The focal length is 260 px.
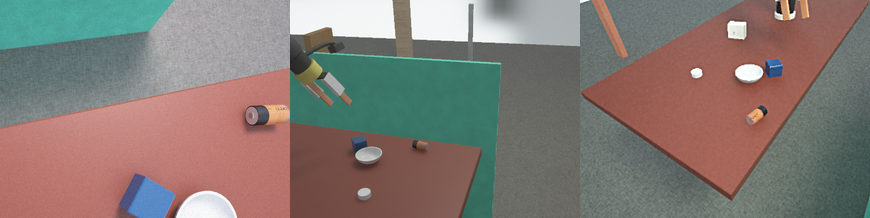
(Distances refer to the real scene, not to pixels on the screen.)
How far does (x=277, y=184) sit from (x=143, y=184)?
0.21m

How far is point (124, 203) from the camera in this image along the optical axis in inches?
11.05

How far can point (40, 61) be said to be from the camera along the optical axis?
3.182 feet

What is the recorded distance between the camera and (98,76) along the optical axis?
1.03 m

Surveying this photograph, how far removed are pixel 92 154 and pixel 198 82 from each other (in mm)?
942

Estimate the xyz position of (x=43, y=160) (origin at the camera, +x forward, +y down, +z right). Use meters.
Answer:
(0.276, 0.055, -0.107)

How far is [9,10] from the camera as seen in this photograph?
2.281ft

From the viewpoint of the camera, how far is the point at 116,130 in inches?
12.02

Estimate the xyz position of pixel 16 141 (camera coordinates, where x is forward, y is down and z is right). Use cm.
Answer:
(27.0, 3.4, -13.4)

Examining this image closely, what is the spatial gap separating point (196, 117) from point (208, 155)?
0.161 ft

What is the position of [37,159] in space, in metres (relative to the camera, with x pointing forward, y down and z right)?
(0.274, 0.053, -0.114)

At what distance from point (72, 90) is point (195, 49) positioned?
0.57m

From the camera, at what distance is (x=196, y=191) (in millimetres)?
327

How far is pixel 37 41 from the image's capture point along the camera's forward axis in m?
0.94

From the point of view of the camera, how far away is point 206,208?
1.064 ft

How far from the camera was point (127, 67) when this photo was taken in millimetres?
1077
